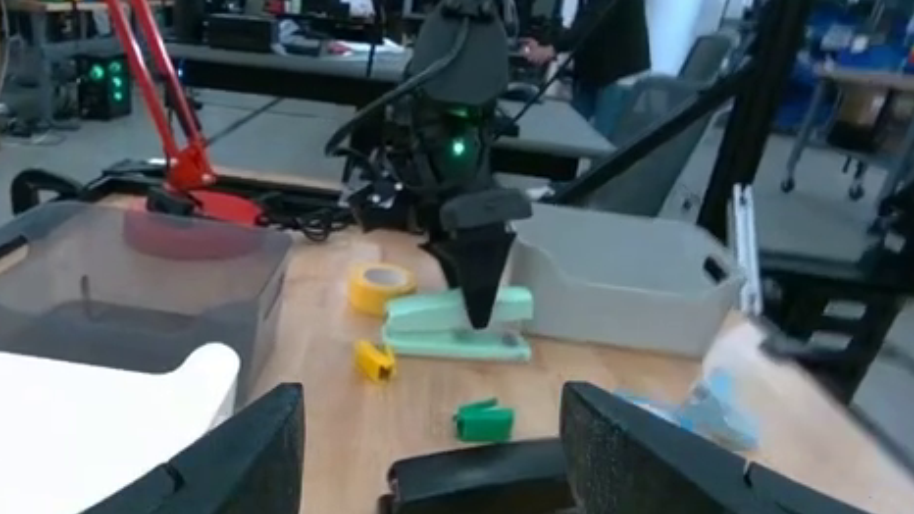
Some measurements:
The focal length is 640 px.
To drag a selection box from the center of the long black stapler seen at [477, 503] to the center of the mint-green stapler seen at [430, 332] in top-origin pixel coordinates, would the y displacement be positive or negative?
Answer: negative
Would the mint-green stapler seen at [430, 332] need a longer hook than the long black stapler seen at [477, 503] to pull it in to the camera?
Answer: yes
